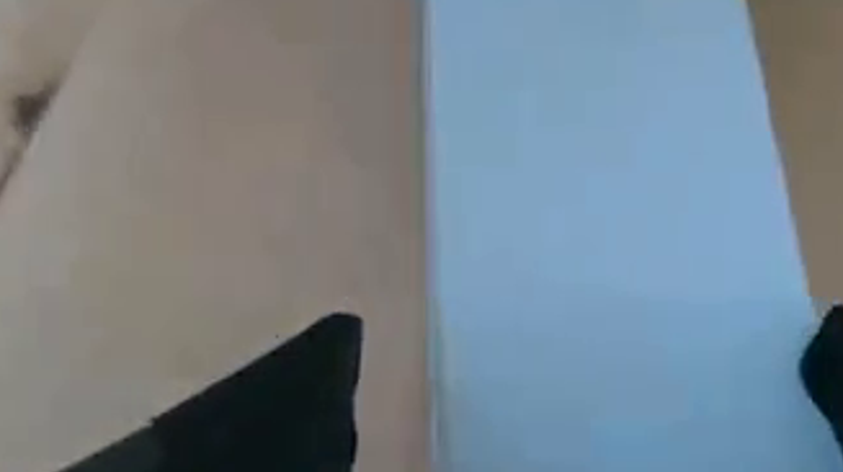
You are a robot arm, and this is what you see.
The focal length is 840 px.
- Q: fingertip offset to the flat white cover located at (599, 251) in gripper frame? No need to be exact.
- 0 millimeters to the right / 14 millimeters up / 7 millimeters forward
